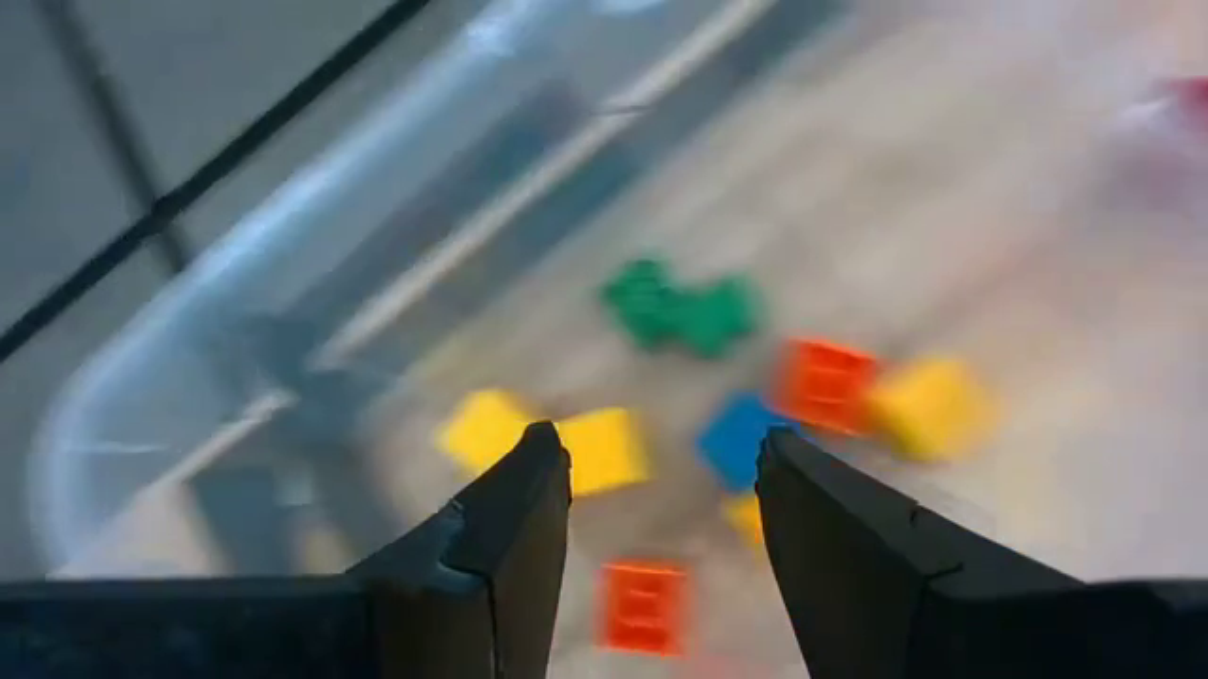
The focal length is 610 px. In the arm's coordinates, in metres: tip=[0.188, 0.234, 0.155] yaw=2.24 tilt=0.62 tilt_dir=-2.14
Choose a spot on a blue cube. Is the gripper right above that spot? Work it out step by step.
Blue cube: pixel (737, 432)
Going straight down, the gripper lands at: (717, 473)
Offset right in the picture ~ 0.007 m
Offset up in the picture ~ 0.016 m
Picture right, in the arm's axes = (cos(yaw), sin(yaw)) = (cos(2.24), sin(2.24)) = (-0.620, 0.784)
Picture up, in the arm's axes = (-sin(yaw), cos(yaw)) = (-0.784, -0.620)
Move = offset right * picture right + offset up * picture up = 0.007 * (-0.620, 0.784) + 0.016 * (-0.784, -0.620) = (-0.017, -0.004) m
Goal = tip + move = (0.188, 0.234) + (-0.017, -0.004) = (0.171, 0.230) m
Distance to move = sqrt((-0.017)**2 + (-0.004)**2) = 0.017 m
Lined up (within 0.02 m)? 0.017 < 0.02, so yes
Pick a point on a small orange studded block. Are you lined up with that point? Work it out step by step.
Small orange studded block: pixel (644, 585)
Going straight down, the gripper lands at: (717, 473)
Offset right in the picture ~ -0.032 m
Offset up in the picture ~ -0.044 m
Picture right, in the arm's axes = (cos(yaw), sin(yaw)) = (cos(2.24), sin(2.24)) = (-0.620, 0.784)
Picture up, in the arm's axes = (-sin(yaw), cos(yaw)) = (-0.784, -0.620)
Move = offset right * picture right + offset up * picture up = -0.032 * (-0.620, 0.784) + (-0.044) * (-0.784, -0.620) = (0.054, 0.002) m
Goal = tip + move = (0.188, 0.234) + (0.054, 0.002) = (0.242, 0.236) m
Distance to move = sqrt(0.054**2 + 0.002**2) = 0.054 m
Lined up (within 0.02 m)? 0.054 >= 0.02, so no
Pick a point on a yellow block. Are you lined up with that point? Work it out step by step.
Yellow block: pixel (929, 404)
Going straight down, the gripper lands at: (717, 473)
Offset right in the picture ~ 0.076 m
Offset up in the picture ~ 0.024 m
Picture right, in the arm's axes = (cos(yaw), sin(yaw)) = (cos(2.24), sin(2.24)) = (-0.620, 0.784)
Picture up, in the arm's axes = (-sin(yaw), cos(yaw)) = (-0.784, -0.620)
Move = offset right * picture right + offset up * picture up = 0.076 * (-0.620, 0.784) + 0.024 * (-0.784, -0.620) = (-0.066, 0.045) m
Goal = tip + move = (0.188, 0.234) + (-0.066, 0.045) = (0.122, 0.279) m
Distance to move = sqrt((-0.066)**2 + 0.045**2) = 0.080 m
Lined up (within 0.02 m)? 0.080 >= 0.02, so no
